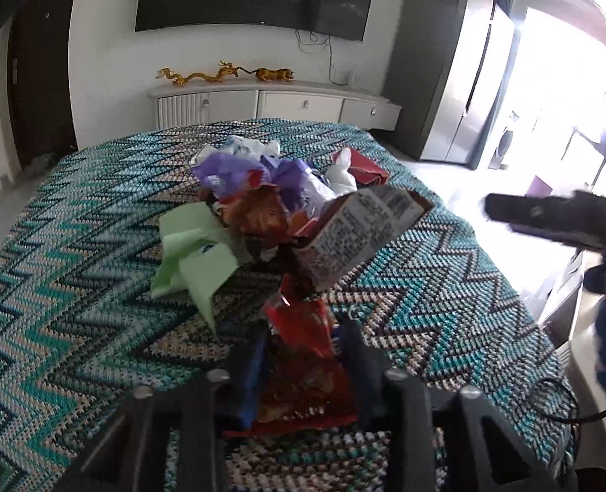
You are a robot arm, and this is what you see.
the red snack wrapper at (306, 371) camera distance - 10.0 centimeters
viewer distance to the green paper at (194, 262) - 13.7 centimeters
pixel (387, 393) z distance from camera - 6.8 centimeters
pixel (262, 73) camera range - 135.6 centimeters
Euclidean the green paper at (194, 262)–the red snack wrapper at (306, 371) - 8.6 centimeters
